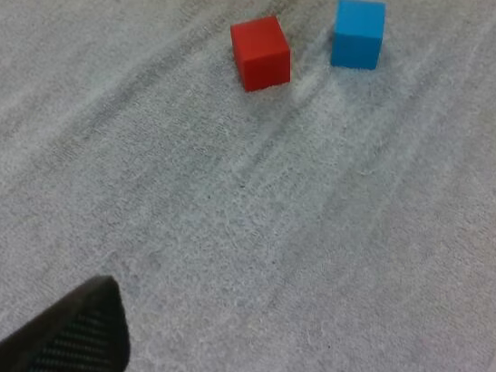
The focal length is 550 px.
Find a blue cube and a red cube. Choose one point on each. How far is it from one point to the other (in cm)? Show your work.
Blue cube: at (359, 24), depth ≈ 43.7 cm
Red cube: at (258, 41), depth ≈ 43.0 cm
Gap across the image ≈ 8.0 cm
Depth gap = 43.7 - 43.0 = 0.7 cm
Straight-line distance = √(gap across the image² + depth gap²) = √(8.0² + 0.7²) = 8.0 cm
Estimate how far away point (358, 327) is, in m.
0.352
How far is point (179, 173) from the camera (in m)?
0.410
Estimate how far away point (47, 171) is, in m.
0.410
